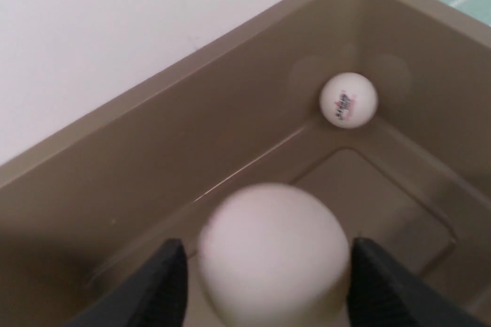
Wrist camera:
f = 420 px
<question>What is the depth value of the ball at column 348, row 94 (inches)? Roughly is fine. Digits only.</question>
<answer>12</answer>
<question>Quick one: is the ball at column 348, row 94 under 4 inches wide?</question>
<answer>Yes.</answer>
